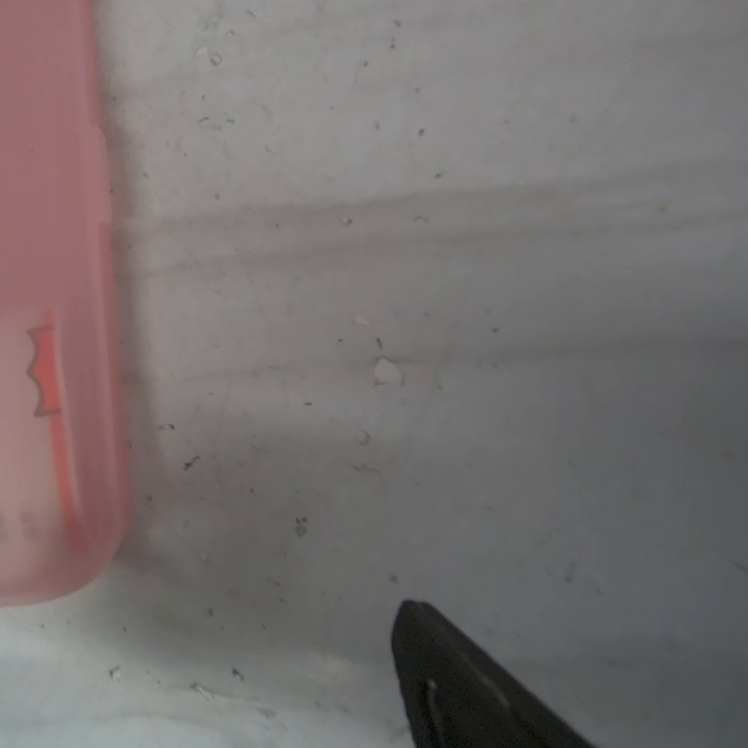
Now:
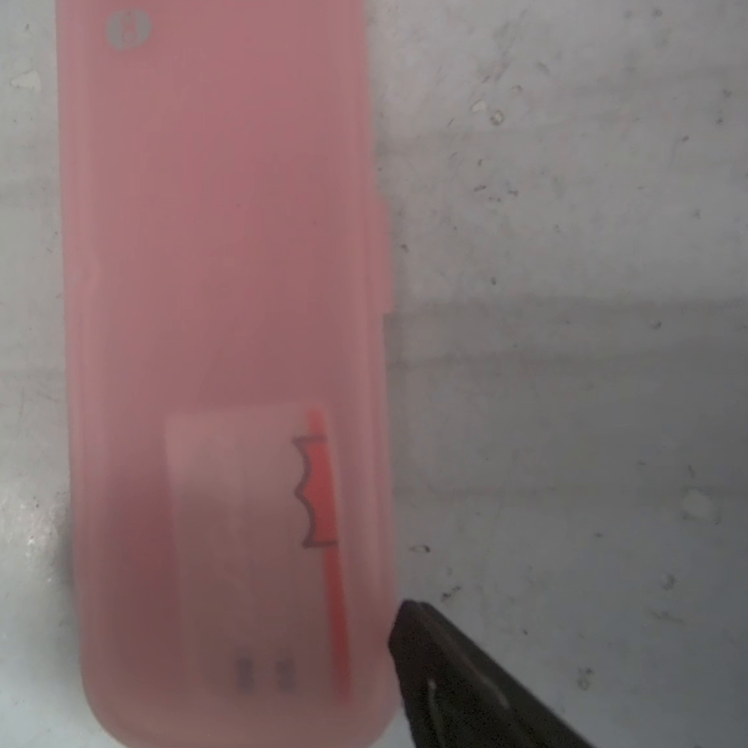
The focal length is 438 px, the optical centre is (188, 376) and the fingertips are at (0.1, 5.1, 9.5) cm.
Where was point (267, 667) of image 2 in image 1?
[13, 518]
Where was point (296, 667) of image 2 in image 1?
[34, 515]
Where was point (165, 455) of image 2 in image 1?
out of view
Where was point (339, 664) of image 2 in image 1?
[66, 510]
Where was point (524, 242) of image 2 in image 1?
[241, 161]
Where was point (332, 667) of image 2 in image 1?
[61, 513]
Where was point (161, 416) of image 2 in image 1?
out of view
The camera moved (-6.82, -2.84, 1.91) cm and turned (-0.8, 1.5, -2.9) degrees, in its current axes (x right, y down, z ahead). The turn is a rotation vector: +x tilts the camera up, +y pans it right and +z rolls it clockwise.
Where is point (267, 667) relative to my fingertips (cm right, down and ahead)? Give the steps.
Same point in image 1: (13, 518)
Lens distortion: small
With the camera's turn undone = (13, 518) rotated by (0.8, -1.5, 2.9) degrees = (-7, 503)
Disparity in x = -7 - 267 = -274 px
Pixels from centre = -7 - 188 = -195 px
Depth = (focal length * move right - pixels from centre * move ahead) / disparity = (438 * (-6.82) - (-195) * 1.91) / (-274) = (-2987.16 - (-372.45)) / (-274) = -2614.71 / (-274) = 9.5 cm
Right of the camera: about 1.7 cm
Down from the camera: about 5.9 cm
From the fingertips = (right, down, depth) - fingertips = (1.7, 5.9, 9.5) - (0.1, 5.1, 9.5) = (1.6, 0.8, 0.0) cm
Between the fingers? yes
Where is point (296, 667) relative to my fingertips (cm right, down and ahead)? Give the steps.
Same point in image 1: (34, 515)
Lens distortion: small
With the camera's turn undone = (34, 515) rotated by (0.8, -1.5, 2.9) degrees = (15, 501)
Disparity in x = 15 - 296 = -281 px
Pixels from centre = 15 - 188 = -173 px
Depth = (focal length * move right - pixels from centre * move ahead) / disparity = (438 * (-6.82) - (-173) * 1.91) / (-281) = (-2987.16 - (-330.43)) / (-281) = -2656.73 / (-281) = 9.5 cm
Right of the camera: about 2.3 cm
Down from the camera: about 5.9 cm
From the fingertips = (right, down, depth) - fingertips = (2.3, 5.9, 9.5) - (0.1, 5.1, 9.5) = (2.2, 0.8, 0.0) cm
Between the fingers? maybe
